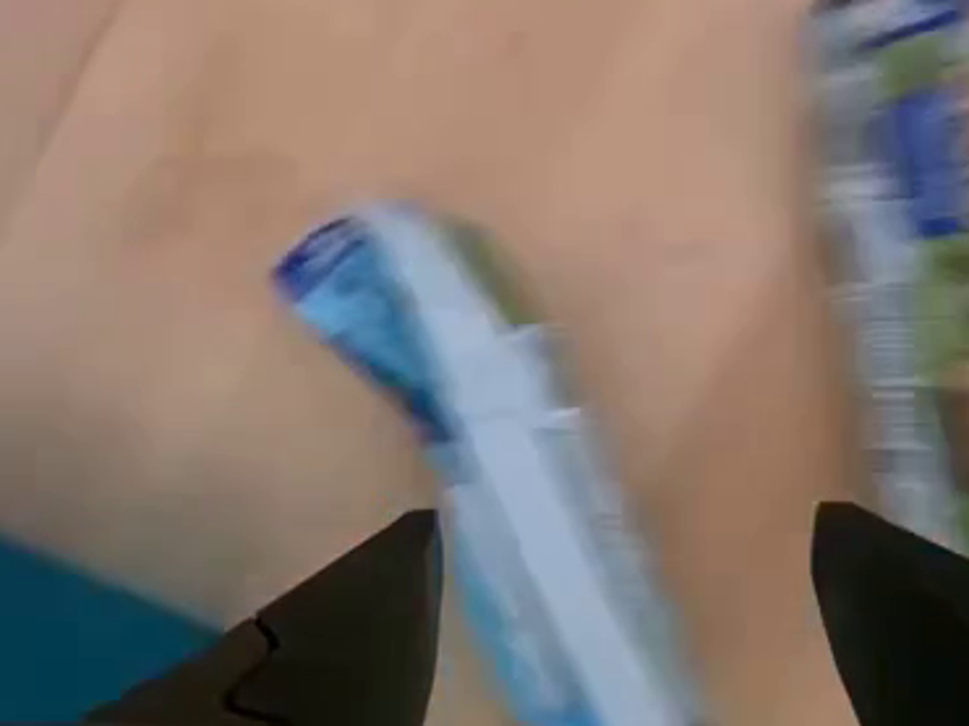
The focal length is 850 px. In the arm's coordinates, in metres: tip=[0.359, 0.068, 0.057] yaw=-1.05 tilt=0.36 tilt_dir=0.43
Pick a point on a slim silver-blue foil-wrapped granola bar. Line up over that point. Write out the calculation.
Slim silver-blue foil-wrapped granola bar: at (497, 497)
Going straight down, the gripper lands at: (594, 492)
Error right in the image ≈ -0.017 m
Error up in the image ≈ 0.000 m
Image right, in the arm's axes = (cos(yaw), sin(yaw)) = (cos(-1.05), sin(-1.05)) = (0.498, -0.867)
Image up, in the arm's axes = (-sin(yaw), cos(yaw)) = (0.867, 0.498)
Move = error right * image right + error up * image up = -0.017 * (0.498, -0.867) + 0.000 * (0.867, 0.498) = (-0.008, 0.015) m
Goal = tip + move = (0.359, 0.068) + (-0.008, 0.015) = (0.351, 0.083) m
Distance to move = sqrt((-0.008)^2 + 0.015^2) = 0.017 m
Lined up before the move (within 0.02 m)? 0.017 < 0.02, so yes
